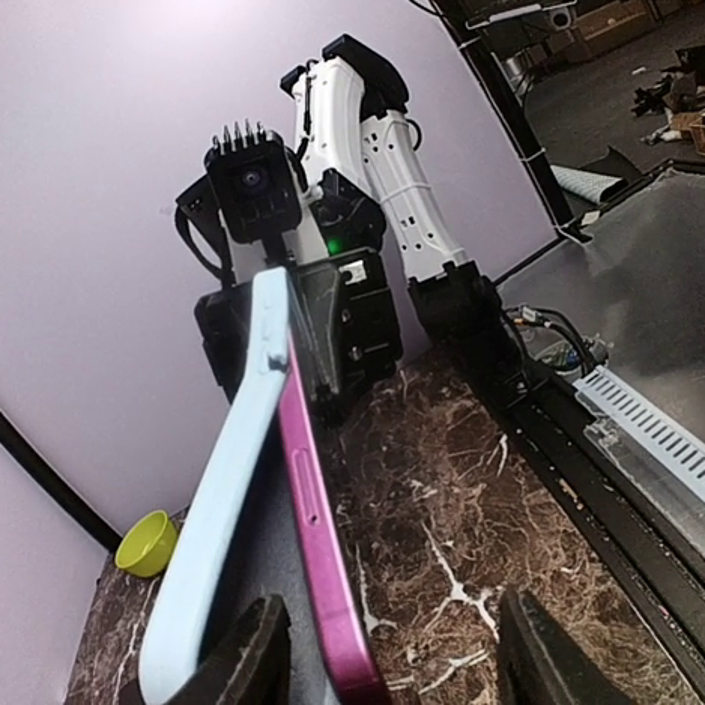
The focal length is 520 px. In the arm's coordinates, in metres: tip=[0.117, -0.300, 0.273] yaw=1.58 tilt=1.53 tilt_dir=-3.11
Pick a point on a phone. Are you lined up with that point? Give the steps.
Phone: at (358, 683)
Where the gripper would land if lowered vertically: (393, 619)
Gap right in the image ≈ -0.002 m
Gap up in the image ≈ -0.017 m
Image right, in the arm's axes = (cos(yaw), sin(yaw)) = (cos(1.58), sin(1.58)) = (-0.009, 1.000)
Image up, in the arm's axes = (-sin(yaw), cos(yaw)) = (-1.000, -0.009)
Move = gap right × image right + gap up × image up = -0.002 × (-0.009, 1.000) + (-0.017) × (-1.000, -0.009) = (0.017, -0.002) m
Goal = tip + move = (0.117, -0.300) + (0.017, -0.002) = (0.134, -0.302) m
Distance to move = √(0.017² + (-0.002)²) = 0.017 m
Lined up (within 0.02 m)? 0.017 < 0.02, so yes
